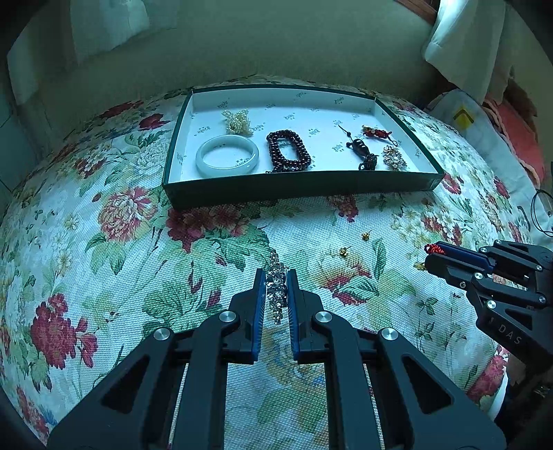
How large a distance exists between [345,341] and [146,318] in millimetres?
143

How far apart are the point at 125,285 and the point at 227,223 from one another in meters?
0.107

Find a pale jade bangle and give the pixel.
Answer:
(226,158)

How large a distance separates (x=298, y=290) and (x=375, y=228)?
13.5 centimetres

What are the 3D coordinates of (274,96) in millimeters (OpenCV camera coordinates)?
(-3, -208, 305)

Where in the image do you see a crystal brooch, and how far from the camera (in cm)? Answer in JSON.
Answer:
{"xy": [392, 156], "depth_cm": 25.0}

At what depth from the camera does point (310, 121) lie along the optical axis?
29.4cm

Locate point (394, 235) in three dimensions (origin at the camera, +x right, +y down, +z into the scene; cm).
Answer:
(12.1, 1.2, 19.6)

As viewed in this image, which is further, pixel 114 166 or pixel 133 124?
pixel 133 124

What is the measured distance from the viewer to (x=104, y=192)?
0.618 ft

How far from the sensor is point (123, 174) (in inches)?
8.09

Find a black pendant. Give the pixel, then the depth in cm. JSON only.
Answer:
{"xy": [361, 148], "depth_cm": 24.9}

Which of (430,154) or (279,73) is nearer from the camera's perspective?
(430,154)

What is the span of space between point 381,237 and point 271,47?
529 mm

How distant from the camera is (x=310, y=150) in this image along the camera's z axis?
252mm

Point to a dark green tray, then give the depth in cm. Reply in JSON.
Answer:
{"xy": [297, 192], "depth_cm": 20.0}

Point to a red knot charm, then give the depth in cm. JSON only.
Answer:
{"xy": [376, 132], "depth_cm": 28.8}

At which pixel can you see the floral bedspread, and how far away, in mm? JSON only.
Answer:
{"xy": [121, 277], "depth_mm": 143}

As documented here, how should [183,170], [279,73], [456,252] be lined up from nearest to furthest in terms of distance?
[456,252] → [183,170] → [279,73]

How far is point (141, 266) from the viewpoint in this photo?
152mm

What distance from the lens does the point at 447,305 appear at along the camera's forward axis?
155 mm

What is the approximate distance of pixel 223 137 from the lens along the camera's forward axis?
0.774 ft

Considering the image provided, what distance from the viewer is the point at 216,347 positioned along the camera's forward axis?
0.062 m
